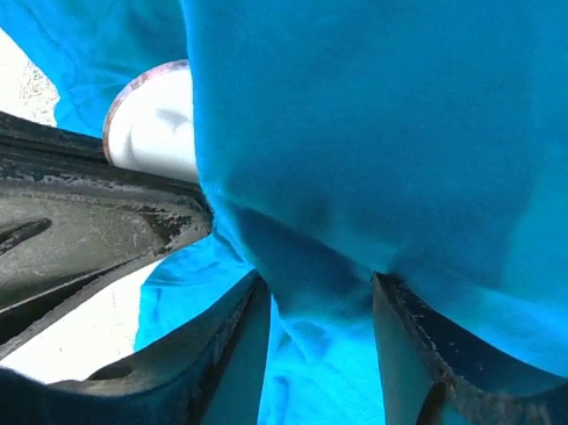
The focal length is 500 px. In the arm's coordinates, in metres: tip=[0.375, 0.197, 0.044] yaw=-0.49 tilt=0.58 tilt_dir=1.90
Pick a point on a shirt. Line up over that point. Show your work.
Shirt: at (476, 105)
Going straight down, the gripper lands at: (320, 276)
Gap right in the image ~ 0.035 m
Gap up in the image ~ 0.051 m
Image right, in the arm's axes = (cos(yaw), sin(yaw)) = (cos(-0.49), sin(-0.49)) = (0.882, -0.471)
Image up, in the arm's axes = (-sin(yaw), cos(yaw)) = (0.471, 0.882)
Move = gap right * image right + gap up * image up = 0.035 * (0.882, -0.471) + 0.051 * (0.471, 0.882) = (0.055, 0.028) m
Target = tip + move = (0.375, 0.197) + (0.055, 0.028) = (0.430, 0.225) m
Distance to move = sqrt(0.055**2 + 0.028**2) = 0.062 m
Already lined up (within 0.02 m)? 0.062 >= 0.02, so no
